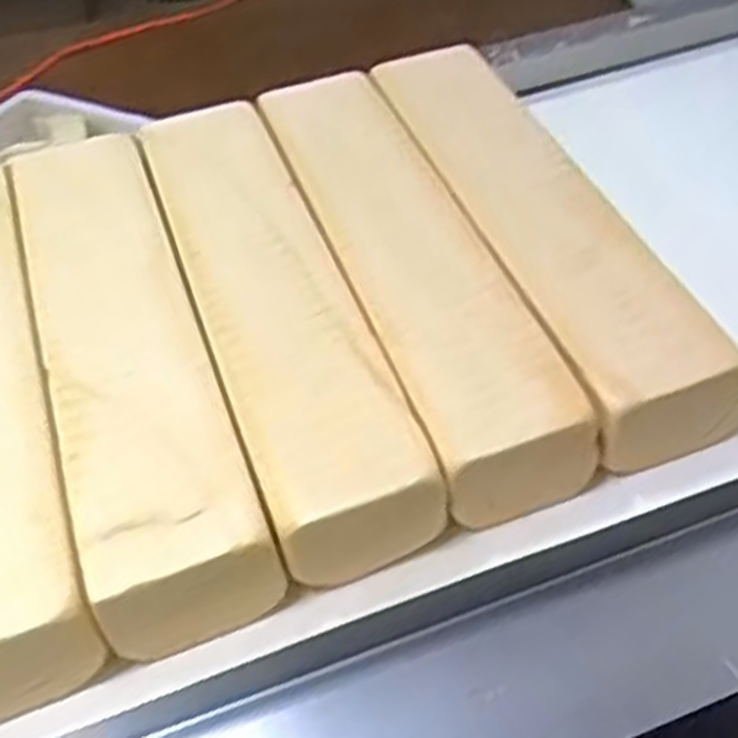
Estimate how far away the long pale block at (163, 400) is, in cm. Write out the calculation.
Edges: (38, 152), (203, 639)
Real size: about 27.6 cm
Size in pixels = sqrt((203 - 38)^2 + (639 - 152)^2) = 514 px
Focal length: about 1000 px
Distance from the camera = focal length * real size / size in pixels = 1000 * 27.6 / 514 = 53.7 cm
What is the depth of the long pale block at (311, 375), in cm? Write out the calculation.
Edges: (220, 106), (382, 568)
Real size: about 27.4 cm
Size in pixels = sqrt((382 - 220)^2 + (568 - 106)^2) = 490 px
Distance from the camera = focal length * real size / size in pixels = 1000 * 27.4 / 490 = 55.9 cm
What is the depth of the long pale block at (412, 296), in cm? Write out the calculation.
Edges: (340, 74), (545, 507)
Real size: about 27.5 cm
Size in pixels = sqrt((545 - 340)^2 + (507 - 74)^2) = 479 px
Distance from the camera = focal length * real size / size in pixels = 1000 * 27.5 / 479 = 57.4 cm
